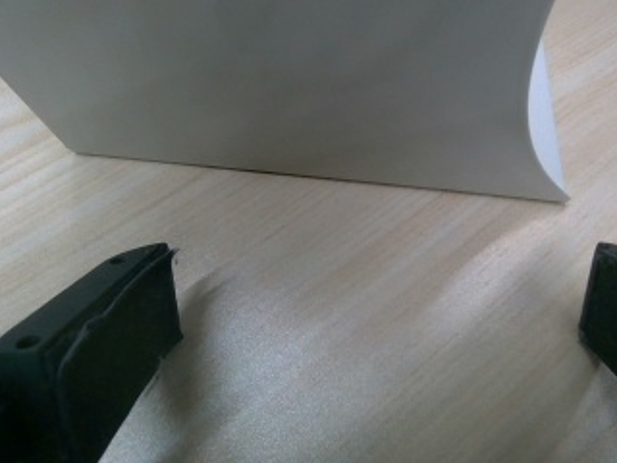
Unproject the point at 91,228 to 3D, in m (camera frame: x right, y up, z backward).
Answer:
(-0.059, 0.001, -0.117)

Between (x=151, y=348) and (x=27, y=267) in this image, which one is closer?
(x=151, y=348)

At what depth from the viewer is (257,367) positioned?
3.87 inches

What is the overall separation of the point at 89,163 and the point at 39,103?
30 mm

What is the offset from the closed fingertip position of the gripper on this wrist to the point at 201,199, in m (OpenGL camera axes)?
(-0.047, 0.016, -0.007)

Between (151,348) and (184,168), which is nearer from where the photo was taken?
(151,348)

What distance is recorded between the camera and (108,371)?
6.7 centimetres

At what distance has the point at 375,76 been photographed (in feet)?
0.241

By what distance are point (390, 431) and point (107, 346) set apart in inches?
2.37

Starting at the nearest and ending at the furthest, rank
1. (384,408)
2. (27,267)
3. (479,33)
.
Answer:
(479,33), (384,408), (27,267)

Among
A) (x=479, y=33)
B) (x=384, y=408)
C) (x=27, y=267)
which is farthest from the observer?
(x=27, y=267)

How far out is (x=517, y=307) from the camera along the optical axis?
0.330 feet

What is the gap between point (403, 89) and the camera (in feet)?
0.270

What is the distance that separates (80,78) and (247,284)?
2.28 inches

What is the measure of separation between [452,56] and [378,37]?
0.056ft

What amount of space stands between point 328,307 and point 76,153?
0.089 m

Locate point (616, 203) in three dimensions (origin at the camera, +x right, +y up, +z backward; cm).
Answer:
(8.7, 0.8, -11.2)

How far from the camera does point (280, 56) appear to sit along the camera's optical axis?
2.92 inches

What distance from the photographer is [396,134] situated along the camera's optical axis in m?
0.095

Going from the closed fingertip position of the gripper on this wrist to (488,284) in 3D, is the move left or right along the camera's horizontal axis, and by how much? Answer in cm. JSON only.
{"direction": "right", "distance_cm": 2.9}

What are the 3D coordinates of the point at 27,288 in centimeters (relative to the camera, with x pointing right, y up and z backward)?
(-7.1, -1.4, -11.1)

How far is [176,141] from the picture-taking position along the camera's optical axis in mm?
103

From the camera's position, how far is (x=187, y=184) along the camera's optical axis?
0.122m

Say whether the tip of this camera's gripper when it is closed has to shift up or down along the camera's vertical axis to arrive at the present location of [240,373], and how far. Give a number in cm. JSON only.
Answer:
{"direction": "down", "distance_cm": 2.5}

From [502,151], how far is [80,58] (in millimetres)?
91

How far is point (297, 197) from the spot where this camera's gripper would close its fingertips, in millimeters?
27

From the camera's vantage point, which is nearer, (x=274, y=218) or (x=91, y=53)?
(x=91, y=53)
